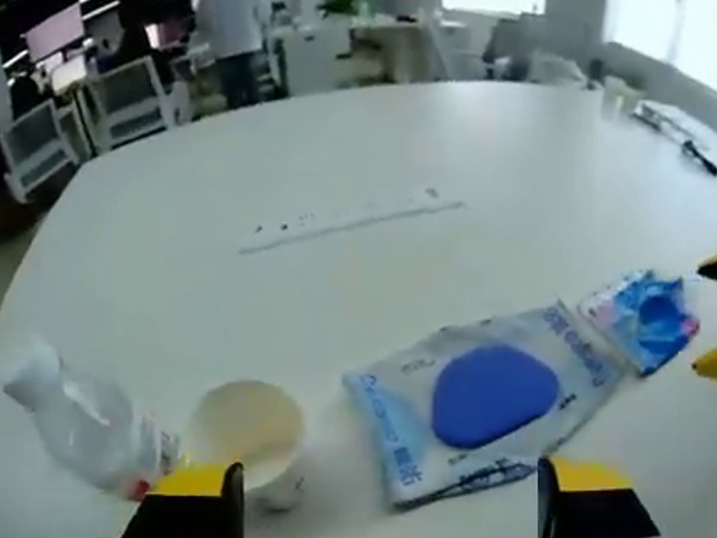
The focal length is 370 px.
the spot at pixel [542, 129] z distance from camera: 692 mm
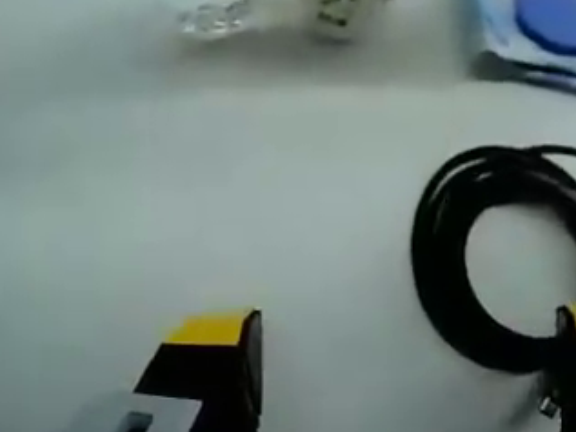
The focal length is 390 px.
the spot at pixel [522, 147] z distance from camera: 166 mm
